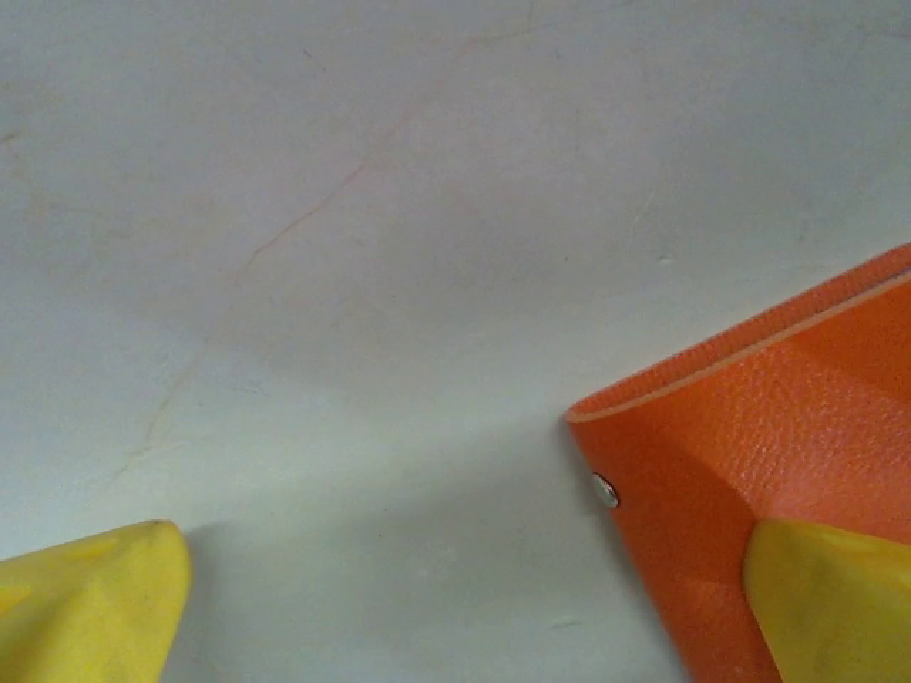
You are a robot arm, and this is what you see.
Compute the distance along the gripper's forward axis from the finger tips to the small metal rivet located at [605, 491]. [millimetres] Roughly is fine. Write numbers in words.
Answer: Five millimetres
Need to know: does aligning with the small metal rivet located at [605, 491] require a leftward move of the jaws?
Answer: No
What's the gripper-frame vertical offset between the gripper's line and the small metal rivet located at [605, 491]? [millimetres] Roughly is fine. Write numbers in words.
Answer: Up by eight millimetres
